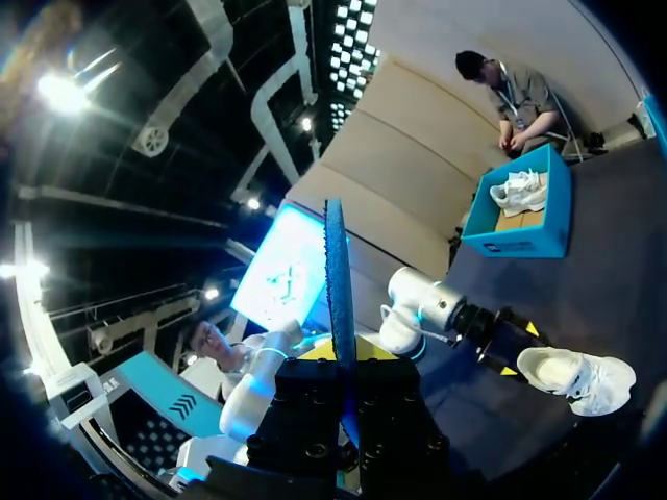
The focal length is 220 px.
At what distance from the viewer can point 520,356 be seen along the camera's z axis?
28.5 cm

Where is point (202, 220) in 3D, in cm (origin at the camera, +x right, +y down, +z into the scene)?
(-384.7, -94.4, 483.8)

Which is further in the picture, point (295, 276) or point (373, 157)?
point (373, 157)

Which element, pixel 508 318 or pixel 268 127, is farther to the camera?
pixel 268 127

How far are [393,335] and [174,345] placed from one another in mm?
7253

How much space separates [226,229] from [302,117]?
390.5cm

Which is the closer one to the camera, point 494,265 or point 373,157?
point 494,265

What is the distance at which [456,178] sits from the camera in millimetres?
2276

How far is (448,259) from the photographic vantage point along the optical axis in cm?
225.7

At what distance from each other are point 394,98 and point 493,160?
5.212ft

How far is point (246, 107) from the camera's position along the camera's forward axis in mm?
3711

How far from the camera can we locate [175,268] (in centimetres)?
468.0

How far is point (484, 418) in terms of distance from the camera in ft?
1.161

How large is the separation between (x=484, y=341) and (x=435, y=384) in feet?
1.203

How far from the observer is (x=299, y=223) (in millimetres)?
1826

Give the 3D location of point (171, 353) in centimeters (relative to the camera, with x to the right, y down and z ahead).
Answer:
(-530.5, 293.1, 449.3)

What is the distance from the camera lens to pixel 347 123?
219.7cm

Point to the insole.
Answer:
[339, 282]

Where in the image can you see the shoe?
(578, 378)
